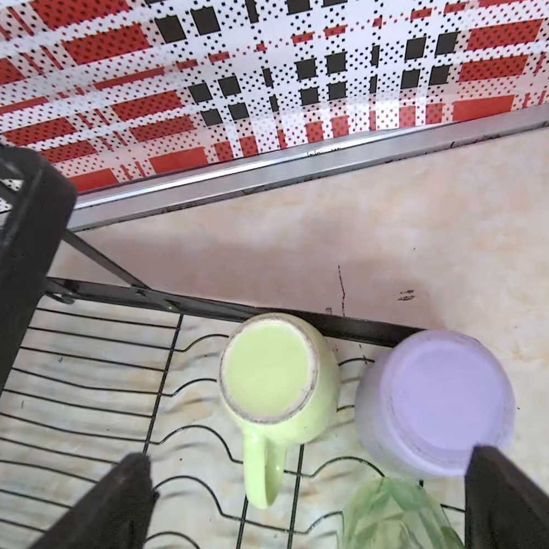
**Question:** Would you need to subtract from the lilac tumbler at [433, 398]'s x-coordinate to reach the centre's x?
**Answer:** yes

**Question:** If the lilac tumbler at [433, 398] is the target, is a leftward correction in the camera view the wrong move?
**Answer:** yes

